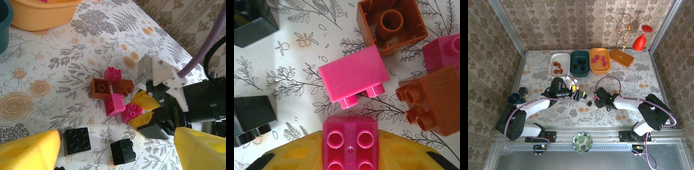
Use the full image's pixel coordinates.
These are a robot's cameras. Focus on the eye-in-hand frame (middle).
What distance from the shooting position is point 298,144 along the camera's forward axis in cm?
7.1

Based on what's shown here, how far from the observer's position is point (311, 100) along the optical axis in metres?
0.099

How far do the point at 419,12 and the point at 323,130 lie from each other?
3.29 inches

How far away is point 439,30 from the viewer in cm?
10.0

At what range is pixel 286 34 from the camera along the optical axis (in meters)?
0.101

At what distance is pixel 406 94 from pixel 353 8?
72 millimetres

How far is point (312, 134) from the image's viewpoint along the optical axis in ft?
0.273

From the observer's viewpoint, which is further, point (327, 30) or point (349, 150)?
point (327, 30)

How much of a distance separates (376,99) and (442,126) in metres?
0.042

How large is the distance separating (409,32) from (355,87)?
0.055 m

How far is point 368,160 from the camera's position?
7.1 cm

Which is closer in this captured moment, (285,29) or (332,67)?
(332,67)

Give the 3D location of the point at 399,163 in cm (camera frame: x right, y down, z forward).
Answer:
(2.2, 3.3, 5.7)

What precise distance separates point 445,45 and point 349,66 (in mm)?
60

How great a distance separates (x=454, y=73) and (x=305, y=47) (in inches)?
3.65

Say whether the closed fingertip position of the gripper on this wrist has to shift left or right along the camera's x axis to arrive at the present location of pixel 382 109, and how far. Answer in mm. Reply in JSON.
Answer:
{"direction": "right", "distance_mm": 23}

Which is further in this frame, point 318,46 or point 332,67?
point 318,46

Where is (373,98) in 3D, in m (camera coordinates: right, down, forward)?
(0.019, 0.010, 0.099)

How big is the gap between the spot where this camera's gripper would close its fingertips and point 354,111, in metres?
0.018

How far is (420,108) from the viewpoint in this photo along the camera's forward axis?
7.8 centimetres

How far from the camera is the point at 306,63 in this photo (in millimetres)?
100

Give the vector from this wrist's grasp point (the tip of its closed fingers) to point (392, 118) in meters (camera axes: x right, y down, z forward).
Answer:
(0.031, -0.012, 0.005)

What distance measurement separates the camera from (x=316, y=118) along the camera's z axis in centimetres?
9.8

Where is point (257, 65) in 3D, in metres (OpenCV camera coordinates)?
(-0.067, -0.014, 0.100)
